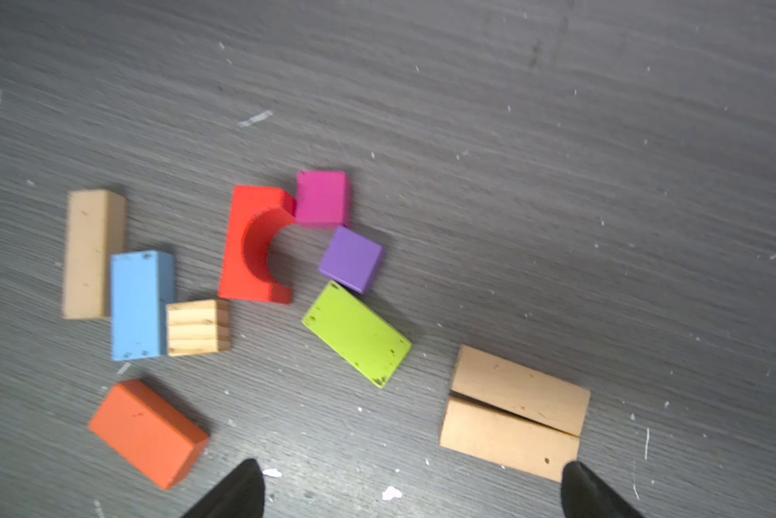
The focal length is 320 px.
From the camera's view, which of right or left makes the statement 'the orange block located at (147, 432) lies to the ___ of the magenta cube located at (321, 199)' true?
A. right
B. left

B. left

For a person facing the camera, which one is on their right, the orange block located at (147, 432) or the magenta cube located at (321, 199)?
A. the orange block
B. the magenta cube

A. the orange block

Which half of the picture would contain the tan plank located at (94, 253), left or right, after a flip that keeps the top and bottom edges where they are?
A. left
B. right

B. right

